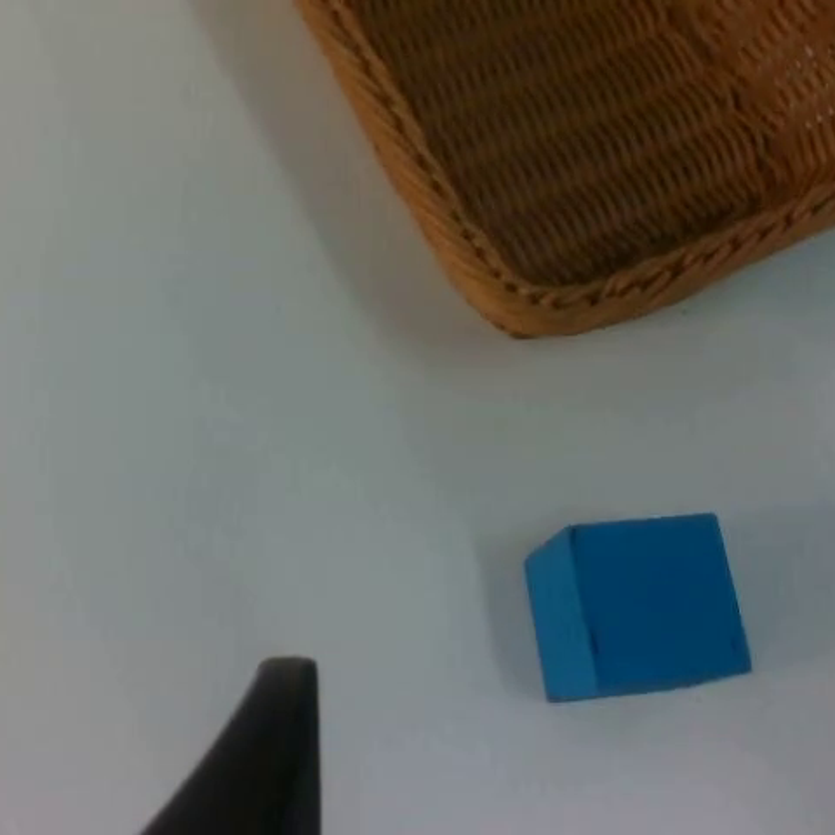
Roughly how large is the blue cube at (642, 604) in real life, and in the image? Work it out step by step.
Actual size ≈ 6.4 cm
Edges: (535, 622), (734, 589)
Apparent size = √((734 − 535)² + (622 − 589)²) = 202 px
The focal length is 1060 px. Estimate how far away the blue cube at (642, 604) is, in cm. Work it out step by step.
Depth = focal length × actual size / apparent size = 1060 × 6.4 / 202 = 33.6 cm
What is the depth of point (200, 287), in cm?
39.2
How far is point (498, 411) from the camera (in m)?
0.389
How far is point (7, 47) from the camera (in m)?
0.419
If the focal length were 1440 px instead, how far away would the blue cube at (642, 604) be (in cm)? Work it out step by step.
Depth = focal length × actual size / apparent size = 1440 × 6.4 / 202 = 45.6 cm
